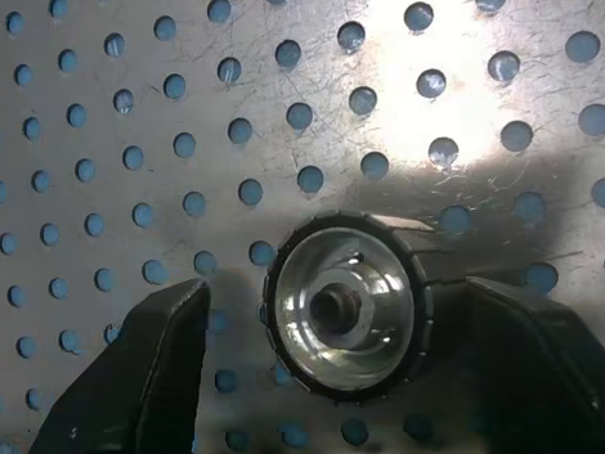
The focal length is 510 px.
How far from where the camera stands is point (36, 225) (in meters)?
0.145

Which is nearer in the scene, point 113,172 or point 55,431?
point 55,431

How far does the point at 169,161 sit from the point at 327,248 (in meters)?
0.052

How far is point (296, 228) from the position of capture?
0.115 meters

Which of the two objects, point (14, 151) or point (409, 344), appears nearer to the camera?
point (409, 344)

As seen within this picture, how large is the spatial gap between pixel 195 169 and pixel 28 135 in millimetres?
56

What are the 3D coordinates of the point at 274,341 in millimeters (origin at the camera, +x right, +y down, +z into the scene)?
(-7, 26, 113)

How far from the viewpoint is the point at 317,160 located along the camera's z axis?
123mm

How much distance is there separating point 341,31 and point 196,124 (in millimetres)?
43

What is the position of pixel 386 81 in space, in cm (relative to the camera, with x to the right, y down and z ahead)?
(1.9, -3.4, 12.0)

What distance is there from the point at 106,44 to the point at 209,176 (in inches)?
1.91

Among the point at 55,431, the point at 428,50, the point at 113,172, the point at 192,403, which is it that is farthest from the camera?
the point at 113,172

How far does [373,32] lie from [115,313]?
100 millimetres

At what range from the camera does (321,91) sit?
123 mm

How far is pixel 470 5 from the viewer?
0.115 metres

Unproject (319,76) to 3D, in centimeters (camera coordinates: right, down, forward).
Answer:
(0.4, -3.6, 12.4)

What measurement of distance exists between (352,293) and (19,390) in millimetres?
113

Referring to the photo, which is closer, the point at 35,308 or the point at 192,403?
the point at 192,403

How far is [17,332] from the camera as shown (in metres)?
0.148

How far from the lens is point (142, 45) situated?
13.5 centimetres

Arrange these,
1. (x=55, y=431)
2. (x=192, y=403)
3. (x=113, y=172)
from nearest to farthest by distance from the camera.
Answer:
(x=55, y=431) < (x=192, y=403) < (x=113, y=172)

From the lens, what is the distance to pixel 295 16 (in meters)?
0.125

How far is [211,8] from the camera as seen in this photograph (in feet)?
0.428
